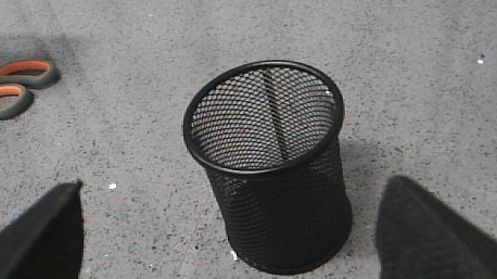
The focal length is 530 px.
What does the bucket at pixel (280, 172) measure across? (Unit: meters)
0.077
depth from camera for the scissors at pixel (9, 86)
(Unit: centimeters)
51.2
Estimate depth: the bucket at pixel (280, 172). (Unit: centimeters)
26.2
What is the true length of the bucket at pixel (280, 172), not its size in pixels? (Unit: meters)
0.126
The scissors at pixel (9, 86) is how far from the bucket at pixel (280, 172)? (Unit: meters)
0.348
